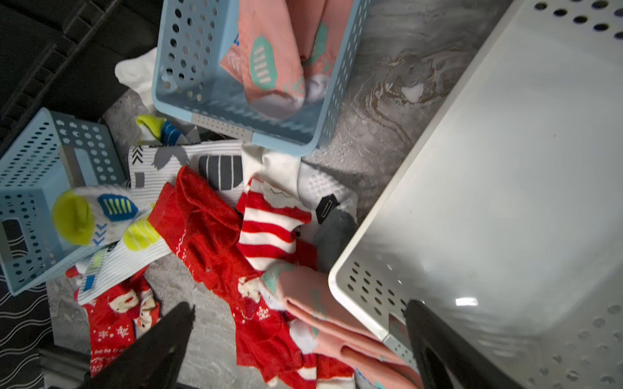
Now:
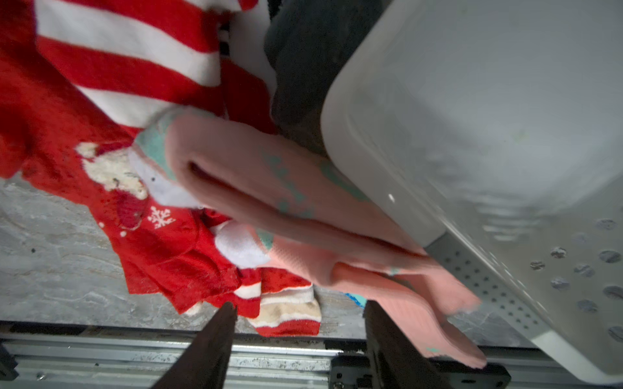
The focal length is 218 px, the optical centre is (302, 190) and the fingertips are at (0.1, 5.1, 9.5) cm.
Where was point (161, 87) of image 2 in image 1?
[272, 253]
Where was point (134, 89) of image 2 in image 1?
[263, 255]
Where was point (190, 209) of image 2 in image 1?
[278, 310]
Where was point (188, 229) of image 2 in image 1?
[276, 321]
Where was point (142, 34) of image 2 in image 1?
[269, 237]
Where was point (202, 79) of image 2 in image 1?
[288, 251]
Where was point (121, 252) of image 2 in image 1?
[239, 332]
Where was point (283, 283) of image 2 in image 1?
[332, 372]
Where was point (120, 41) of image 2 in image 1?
[261, 241]
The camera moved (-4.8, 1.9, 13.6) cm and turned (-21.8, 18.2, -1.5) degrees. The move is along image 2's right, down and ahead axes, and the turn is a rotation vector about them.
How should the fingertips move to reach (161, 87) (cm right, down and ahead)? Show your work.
Match in image 1: (272, 253)
Lens distortion: small, but non-square pixels can throw off triangulation
Depth by eye ≈ 10.6 cm
Right of the camera ≈ -6.9 cm
Down from the camera ≈ -4.7 cm
From the fingertips = (right, down, depth) - fingertips = (-6.9, -4.7, 10.6) - (0.1, 5.1, 9.5) = (-7.0, -9.8, 1.1) cm
Would closing now pinch that exact spot? no
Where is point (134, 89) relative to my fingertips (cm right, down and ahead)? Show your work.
Match in image 1: (263, 255)
Lens distortion: small, but non-square pixels can throw off triangulation
Depth by eye ≈ 10.3 cm
Right of the camera ≈ -7.9 cm
Down from the camera ≈ -4.5 cm
From the fingertips = (right, down, depth) - fingertips = (-7.9, -4.5, 10.3) - (0.1, 5.1, 9.5) = (-8.0, -9.6, 0.8) cm
Would closing now pinch that exact spot? no
